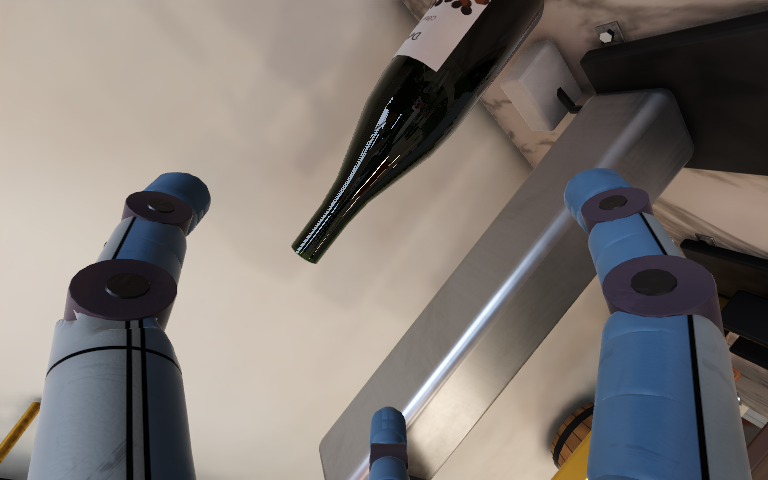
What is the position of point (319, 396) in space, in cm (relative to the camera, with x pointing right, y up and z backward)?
(-10.9, -26.5, -54.9)

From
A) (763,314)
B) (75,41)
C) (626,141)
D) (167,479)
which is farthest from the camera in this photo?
(763,314)

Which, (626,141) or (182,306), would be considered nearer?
(626,141)

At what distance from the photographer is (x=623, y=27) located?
246 mm

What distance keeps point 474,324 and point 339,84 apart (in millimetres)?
329

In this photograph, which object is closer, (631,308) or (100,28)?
(631,308)

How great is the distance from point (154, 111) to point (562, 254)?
1.398 ft

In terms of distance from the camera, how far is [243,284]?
444mm

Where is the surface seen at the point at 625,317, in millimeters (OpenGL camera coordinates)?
(47, -15, -63)

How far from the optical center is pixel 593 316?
2.482 ft

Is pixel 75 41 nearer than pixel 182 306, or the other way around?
pixel 75 41

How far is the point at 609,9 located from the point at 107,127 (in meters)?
0.472

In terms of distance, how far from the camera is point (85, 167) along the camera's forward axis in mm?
345

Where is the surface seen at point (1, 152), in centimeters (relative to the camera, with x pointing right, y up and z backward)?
(-37.6, 8.6, -31.8)

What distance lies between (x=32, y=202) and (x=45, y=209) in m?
0.012

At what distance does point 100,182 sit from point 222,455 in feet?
1.451

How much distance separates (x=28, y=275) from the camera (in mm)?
357

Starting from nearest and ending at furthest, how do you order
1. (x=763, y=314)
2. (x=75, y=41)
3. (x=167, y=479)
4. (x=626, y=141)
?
(x=167, y=479)
(x=626, y=141)
(x=75, y=41)
(x=763, y=314)

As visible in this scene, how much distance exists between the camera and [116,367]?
0.053 metres

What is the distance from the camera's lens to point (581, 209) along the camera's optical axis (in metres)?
0.096

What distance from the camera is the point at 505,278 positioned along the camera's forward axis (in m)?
0.252

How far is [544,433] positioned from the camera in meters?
0.844

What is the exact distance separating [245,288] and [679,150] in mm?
487
